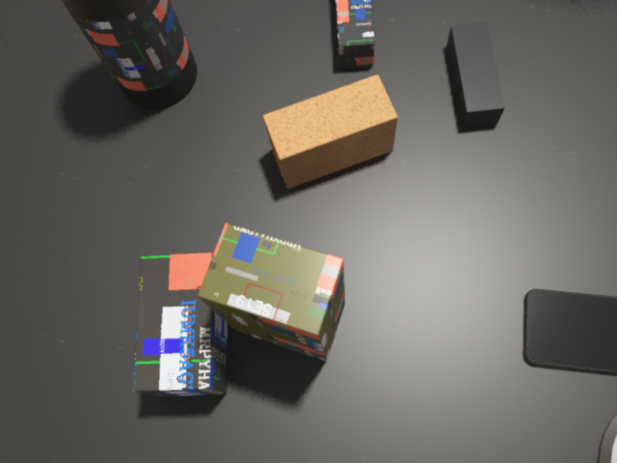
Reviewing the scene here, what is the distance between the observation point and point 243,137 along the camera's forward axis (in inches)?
26.61

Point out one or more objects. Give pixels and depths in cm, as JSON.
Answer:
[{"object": "box", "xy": [276, 290], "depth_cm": 45.3}]

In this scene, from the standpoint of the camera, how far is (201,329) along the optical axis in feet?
1.776

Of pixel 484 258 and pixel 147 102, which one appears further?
pixel 147 102

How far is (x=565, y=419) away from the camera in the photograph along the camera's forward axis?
0.570 meters

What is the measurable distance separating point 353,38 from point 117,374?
0.411 metres

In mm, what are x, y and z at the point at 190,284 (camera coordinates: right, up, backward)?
(-103, -46, -554)

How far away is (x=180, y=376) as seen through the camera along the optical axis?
53.0 centimetres

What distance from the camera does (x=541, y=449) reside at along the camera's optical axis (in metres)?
0.564

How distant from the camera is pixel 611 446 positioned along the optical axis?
53.5 centimetres

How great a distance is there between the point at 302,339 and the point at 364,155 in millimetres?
231

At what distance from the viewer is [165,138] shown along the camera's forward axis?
68.1cm

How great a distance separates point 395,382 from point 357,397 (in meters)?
0.039

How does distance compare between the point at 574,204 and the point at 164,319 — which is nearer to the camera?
the point at 164,319

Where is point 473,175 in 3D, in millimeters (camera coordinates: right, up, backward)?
(169, 58, -646)

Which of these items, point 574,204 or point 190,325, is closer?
point 190,325

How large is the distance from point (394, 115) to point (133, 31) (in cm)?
24.8

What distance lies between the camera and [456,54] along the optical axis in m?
0.649
